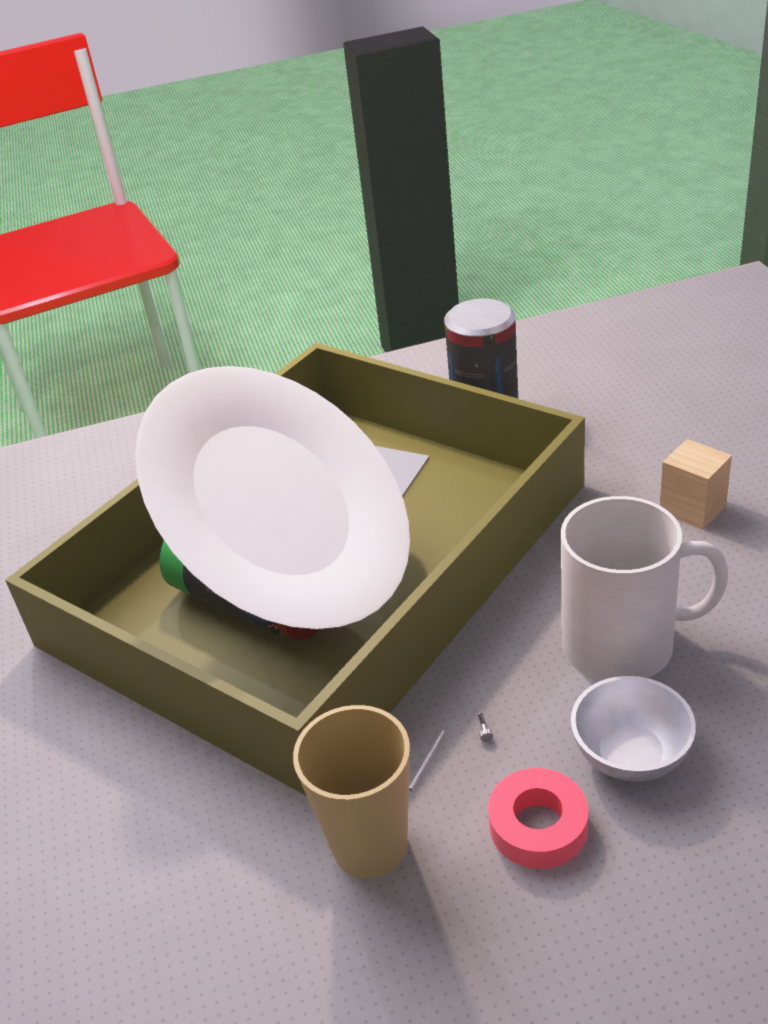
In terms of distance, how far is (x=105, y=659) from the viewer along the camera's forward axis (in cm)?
83.3

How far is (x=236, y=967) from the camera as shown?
667mm

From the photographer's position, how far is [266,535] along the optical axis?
0.830 metres

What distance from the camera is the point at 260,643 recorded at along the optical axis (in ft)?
2.879

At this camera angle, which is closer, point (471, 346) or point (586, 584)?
point (586, 584)

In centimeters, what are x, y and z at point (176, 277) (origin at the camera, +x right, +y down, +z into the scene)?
(-45.8, -51.8, 241.1)

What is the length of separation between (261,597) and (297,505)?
0.105 meters

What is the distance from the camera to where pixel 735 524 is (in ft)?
3.055

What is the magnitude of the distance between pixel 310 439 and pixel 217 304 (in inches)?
93.96

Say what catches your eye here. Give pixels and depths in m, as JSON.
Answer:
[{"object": "plate", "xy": [272, 497], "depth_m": 0.854}]

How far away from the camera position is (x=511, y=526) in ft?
2.917

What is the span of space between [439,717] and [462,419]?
0.329 m

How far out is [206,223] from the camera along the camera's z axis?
143.91 inches

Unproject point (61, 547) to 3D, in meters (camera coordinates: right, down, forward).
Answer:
(-0.263, 0.029, 0.889)

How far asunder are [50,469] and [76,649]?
1.014ft

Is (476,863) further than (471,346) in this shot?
No

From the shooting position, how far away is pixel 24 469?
3.651ft
